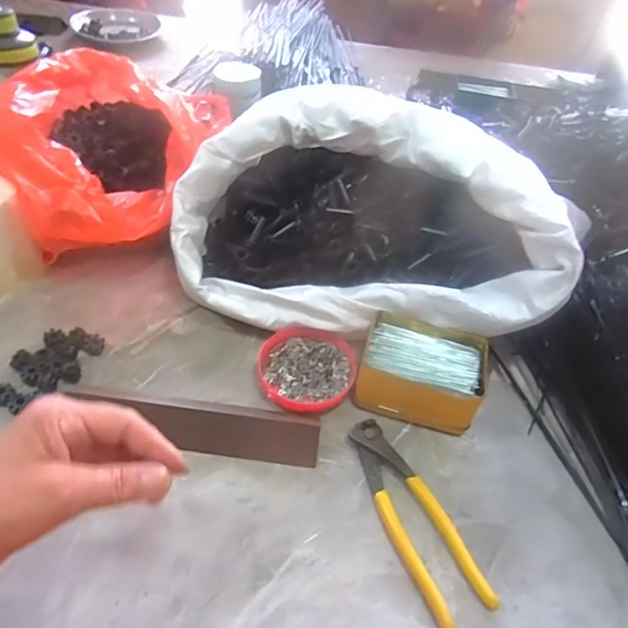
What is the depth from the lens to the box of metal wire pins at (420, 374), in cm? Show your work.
Opposite edges: (361, 358), (486, 390)
True span across the line of sight ≈ 12.1 cm
Span in pixels = √((486 - 361)² + (390 - 358)²) = 129 px
Focal length ≈ 500 px
Depth = focal length · true span / span in pixels = 500 · 12.1 / 129 = 46.9 cm
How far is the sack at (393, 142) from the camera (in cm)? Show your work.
Opposite edges: (175, 190), (581, 216)
True span across the line of sight ≈ 42.2 cm
Span in pixels = √((581 - 175)² + (216 - 190)²) = 407 px
Depth = focal length · true span / span in pixels = 500 · 42.2 / 407 = 51.8 cm
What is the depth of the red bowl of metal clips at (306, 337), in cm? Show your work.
Opposite edges: (256, 371), (357, 371)
True span across the line of sight ≈ 9.6 cm
Span in pixels = 357 - 256 = 101 px
Depth = focal length · true span / span in pixels = 500 · 9.6 / 101 = 47.5 cm
